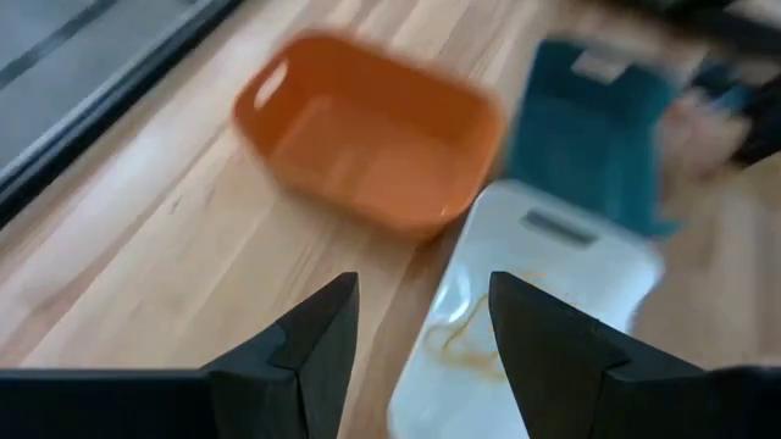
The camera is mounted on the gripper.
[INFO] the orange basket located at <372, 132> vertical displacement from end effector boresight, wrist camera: 4mm up
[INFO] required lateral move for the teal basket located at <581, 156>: Right
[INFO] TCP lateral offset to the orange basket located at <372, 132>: 32mm left
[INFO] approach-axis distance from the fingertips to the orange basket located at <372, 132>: 321mm
